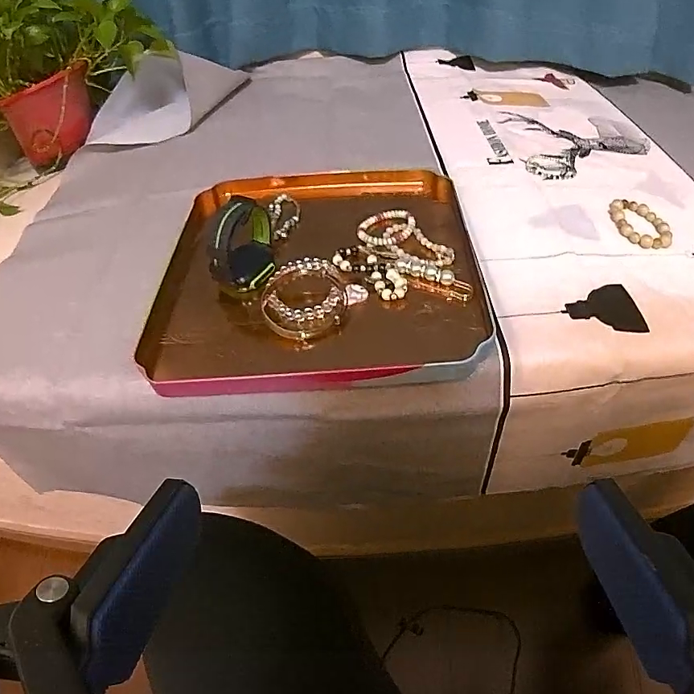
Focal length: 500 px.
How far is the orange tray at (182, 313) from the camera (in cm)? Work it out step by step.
Real size ~ 26.3 cm
Opposite edges: (158, 291), (479, 271)
Size in the image = sqrt((479 - 158)**2 + (291 - 271)**2) = 322 px
Distance = focal length * real size / size in the image = 500 * 26.3 / 322 = 40.8 cm
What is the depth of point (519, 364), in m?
0.333
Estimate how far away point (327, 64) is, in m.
0.763
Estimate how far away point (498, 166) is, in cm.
51.2
